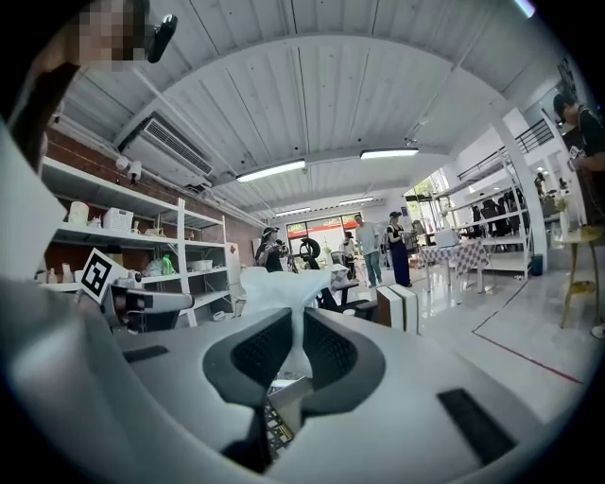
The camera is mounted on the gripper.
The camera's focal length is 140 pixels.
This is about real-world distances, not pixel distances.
Q1. Please estimate how far pixel column 230, row 292 lies from pixel column 312, row 255.
A1. Roughly 212cm in a straight line.

Q2. Which is at a greater distance from the camera, pixel column 185, row 300 or pixel column 300, row 214?
A2. Pixel column 300, row 214 lies farther out.

Q3. Which of pixel column 312, row 255 and pixel column 251, row 250 is the camera farther from?
A3. Pixel column 251, row 250 is farther.

Q4. How much is the distance from pixel column 342, row 145 to pixel column 358, row 181?
A4. That's roughly 183cm.

Q5. Estimate depth: pixel column 230, row 292.
A5. Somewhere near 237cm.

Q6. Give the depth of pixel column 358, row 181 relative to the camera.
A6. I'd estimate 390cm.

Q7. Estimate, in the real 3D scene, the distance from pixel column 251, row 250 to pixel column 185, row 300.
A7. Best guess: 519cm.

